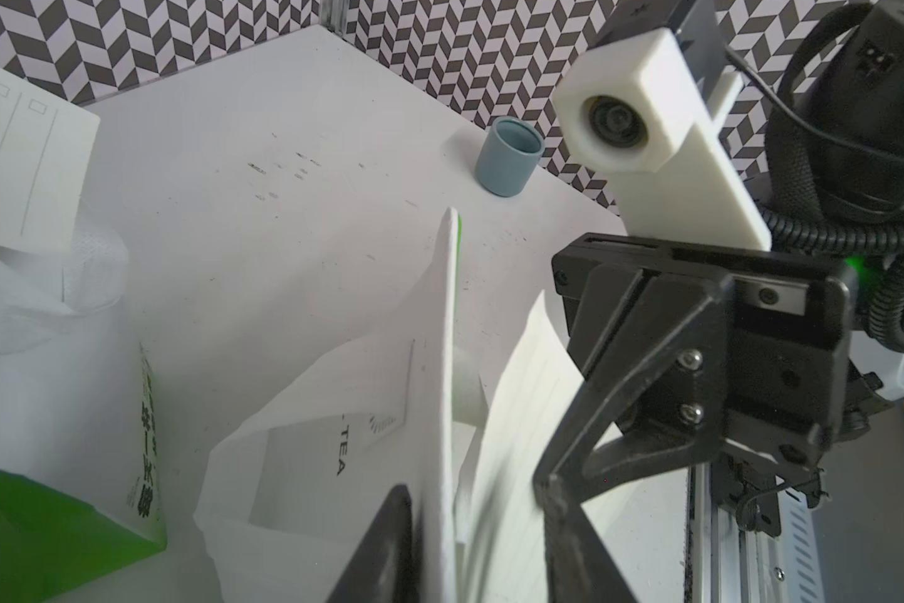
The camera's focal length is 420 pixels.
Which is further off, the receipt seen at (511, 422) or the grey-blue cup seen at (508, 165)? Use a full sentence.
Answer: Given the receipt seen at (511, 422) and the grey-blue cup seen at (508, 165), the farther one from the lens is the grey-blue cup.
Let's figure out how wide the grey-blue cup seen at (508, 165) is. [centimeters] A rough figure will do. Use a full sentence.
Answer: The span of the grey-blue cup seen at (508, 165) from edge to edge is 7 centimeters.
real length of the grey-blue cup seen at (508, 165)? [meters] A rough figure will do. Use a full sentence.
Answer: Physically, the grey-blue cup seen at (508, 165) is about 0.10 meters in length.
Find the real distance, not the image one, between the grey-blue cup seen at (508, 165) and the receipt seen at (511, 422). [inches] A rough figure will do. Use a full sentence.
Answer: A string stretched from the grey-blue cup seen at (508, 165) to the receipt seen at (511, 422) would measure 18 inches.
